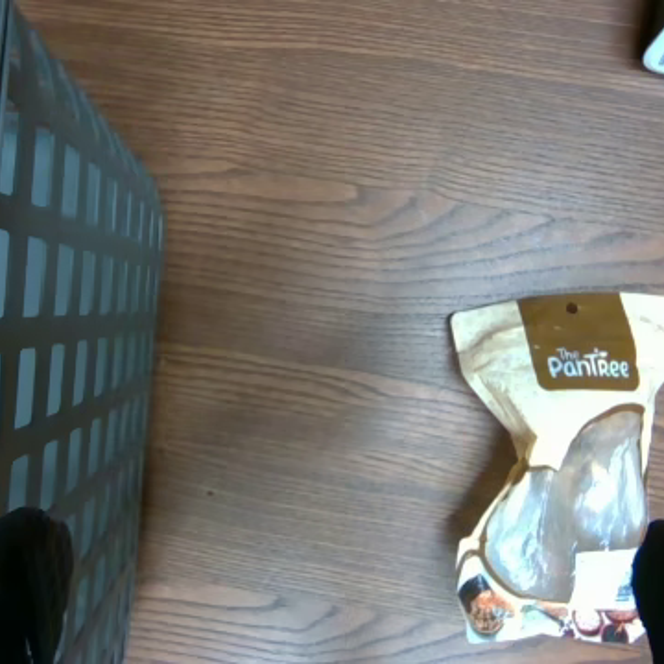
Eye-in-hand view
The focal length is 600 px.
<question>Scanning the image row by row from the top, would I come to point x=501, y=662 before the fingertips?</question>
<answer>no</answer>
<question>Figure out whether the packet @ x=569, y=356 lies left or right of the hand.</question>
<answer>right</answer>
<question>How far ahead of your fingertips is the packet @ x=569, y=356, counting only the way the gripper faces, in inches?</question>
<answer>10.2</answer>
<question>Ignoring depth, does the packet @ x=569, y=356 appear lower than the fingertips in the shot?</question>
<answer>no</answer>
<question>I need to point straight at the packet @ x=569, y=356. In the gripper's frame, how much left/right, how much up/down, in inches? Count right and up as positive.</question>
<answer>5.5, -4.1</answer>
